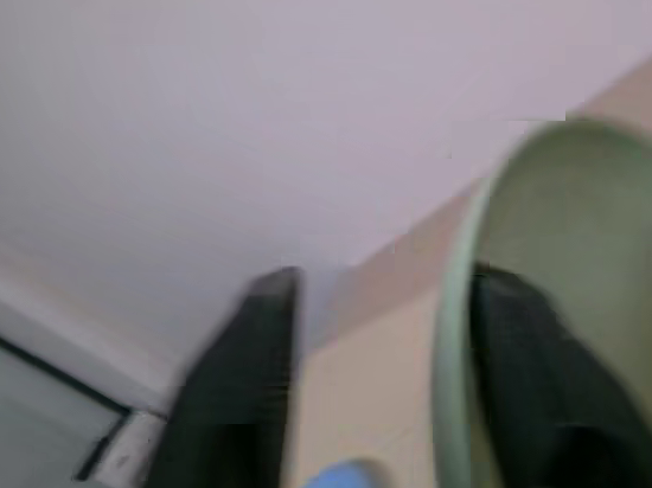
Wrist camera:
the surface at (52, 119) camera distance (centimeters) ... 87.1
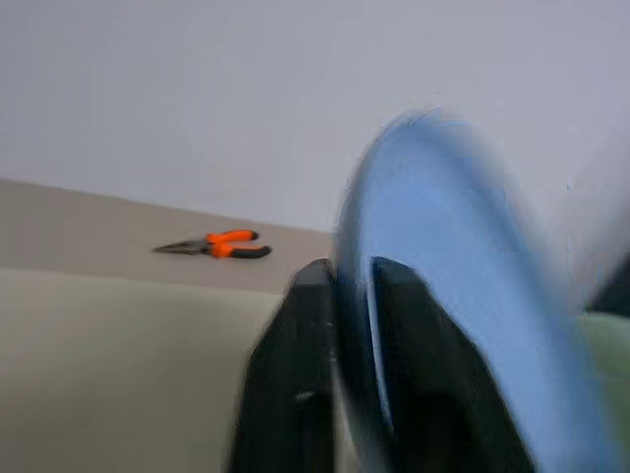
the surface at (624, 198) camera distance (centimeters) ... 90.5
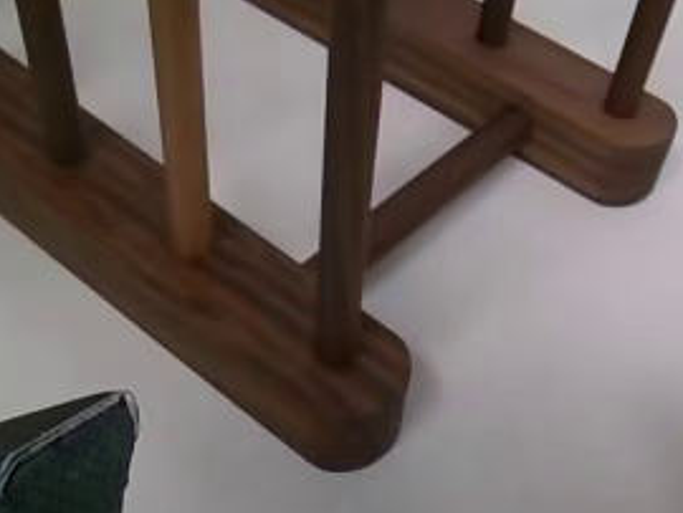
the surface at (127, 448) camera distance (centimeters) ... 10.4
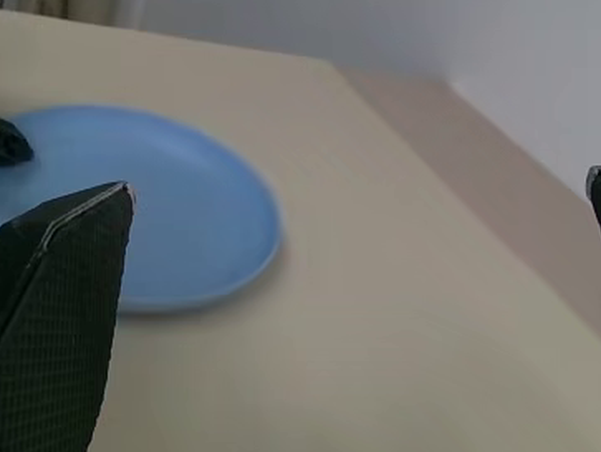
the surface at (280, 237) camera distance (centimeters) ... 47.3
